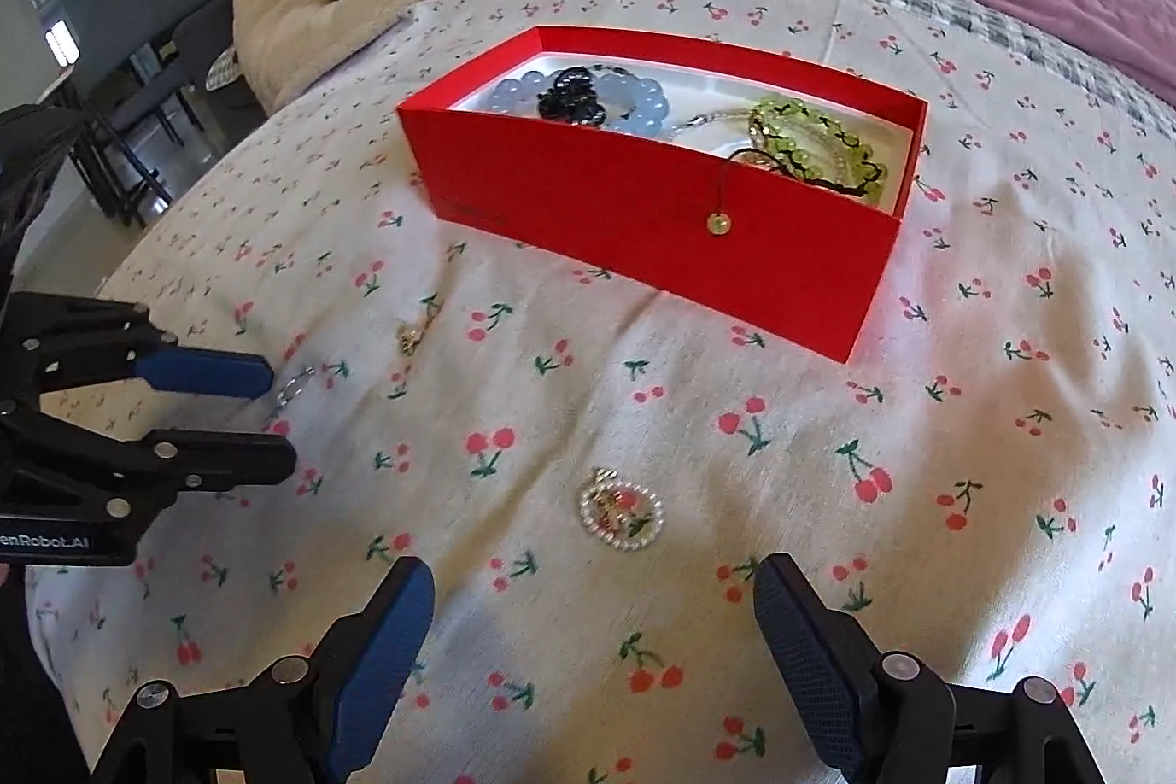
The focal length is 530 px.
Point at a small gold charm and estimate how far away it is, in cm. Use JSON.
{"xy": [716, 223], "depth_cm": 12.8}
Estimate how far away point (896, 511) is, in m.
0.119
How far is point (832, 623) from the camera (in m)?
0.083
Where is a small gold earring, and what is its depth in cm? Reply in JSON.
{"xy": [412, 334], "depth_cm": 17.7}
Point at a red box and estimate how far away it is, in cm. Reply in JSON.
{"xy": [653, 225], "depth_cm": 14.8}
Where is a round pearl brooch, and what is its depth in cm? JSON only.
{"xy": [621, 507], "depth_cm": 13.6}
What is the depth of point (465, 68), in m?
0.179
